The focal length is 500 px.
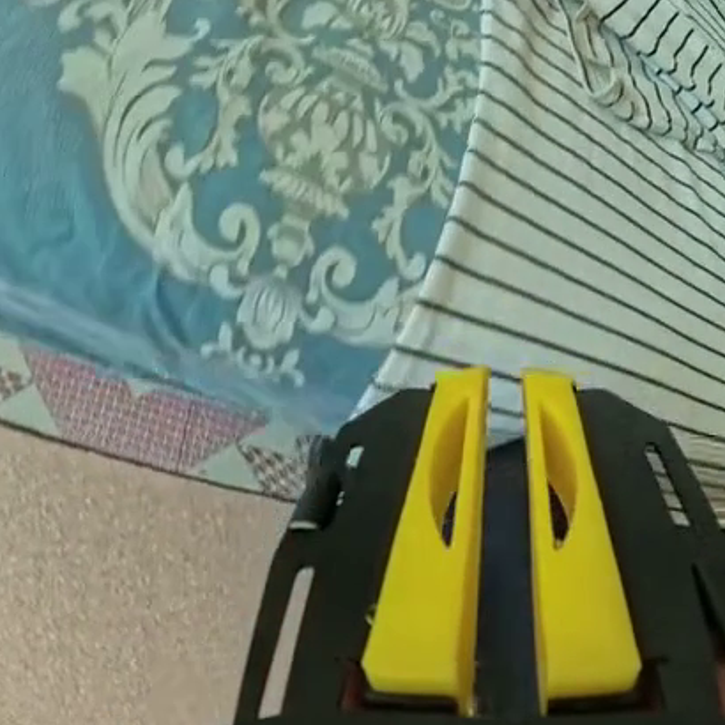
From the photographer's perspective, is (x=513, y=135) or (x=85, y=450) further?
(x=85, y=450)

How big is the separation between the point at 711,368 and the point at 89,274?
1.590ft

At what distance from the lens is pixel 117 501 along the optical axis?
785mm

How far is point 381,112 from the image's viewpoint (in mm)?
302

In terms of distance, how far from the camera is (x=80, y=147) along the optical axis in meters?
0.236

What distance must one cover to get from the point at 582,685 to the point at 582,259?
0.338 metres

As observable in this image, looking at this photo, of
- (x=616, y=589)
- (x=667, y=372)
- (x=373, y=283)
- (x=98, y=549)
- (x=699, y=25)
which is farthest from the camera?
(x=98, y=549)

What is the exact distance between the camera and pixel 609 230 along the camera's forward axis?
35.7 cm

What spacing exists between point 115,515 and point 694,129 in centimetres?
98.1

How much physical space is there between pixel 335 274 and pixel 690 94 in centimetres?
45.5

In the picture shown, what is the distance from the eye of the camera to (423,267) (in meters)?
0.292

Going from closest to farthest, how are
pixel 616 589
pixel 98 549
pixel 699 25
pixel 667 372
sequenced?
pixel 616 589 < pixel 667 372 < pixel 699 25 < pixel 98 549

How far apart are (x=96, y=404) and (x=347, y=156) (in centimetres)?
69.4

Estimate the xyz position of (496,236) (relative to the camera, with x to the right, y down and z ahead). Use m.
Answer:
(0.084, -0.083, 0.310)

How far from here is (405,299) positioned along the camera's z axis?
28.7 cm

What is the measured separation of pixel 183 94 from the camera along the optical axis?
0.846 ft

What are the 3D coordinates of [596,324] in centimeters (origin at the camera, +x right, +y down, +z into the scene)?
(16.6, -2.9, 32.9)

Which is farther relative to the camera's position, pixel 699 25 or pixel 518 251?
pixel 699 25

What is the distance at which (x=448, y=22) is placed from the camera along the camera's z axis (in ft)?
1.101

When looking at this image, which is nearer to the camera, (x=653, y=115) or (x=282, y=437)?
(x=653, y=115)

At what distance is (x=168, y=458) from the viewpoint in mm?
825

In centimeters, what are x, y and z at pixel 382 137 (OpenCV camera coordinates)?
(0.7, -14.1, 29.9)

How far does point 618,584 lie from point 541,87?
1.324 ft
